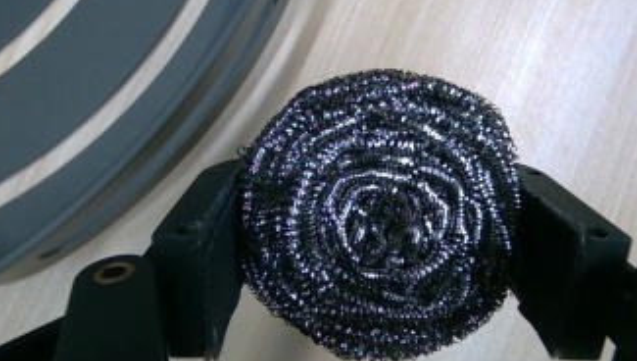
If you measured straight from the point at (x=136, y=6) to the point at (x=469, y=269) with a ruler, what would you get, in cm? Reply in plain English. Measured in 3D, the distance from the point at (x=136, y=6) to the point at (x=469, y=269) is 14.7 centimeters.
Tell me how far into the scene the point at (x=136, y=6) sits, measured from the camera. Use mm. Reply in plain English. The point at (x=136, y=6) lies at roughly 157 millimeters from the camera.
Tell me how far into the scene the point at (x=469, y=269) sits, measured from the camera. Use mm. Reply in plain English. The point at (x=469, y=269) is at a depth of 83 millimeters.
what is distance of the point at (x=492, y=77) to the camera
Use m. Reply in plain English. From the viewpoint of this photo, the point at (x=492, y=77) is 0.159 meters away.
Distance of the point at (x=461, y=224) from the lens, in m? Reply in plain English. The depth of the point at (x=461, y=224) is 0.082 meters.
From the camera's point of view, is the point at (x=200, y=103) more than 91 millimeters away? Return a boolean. true
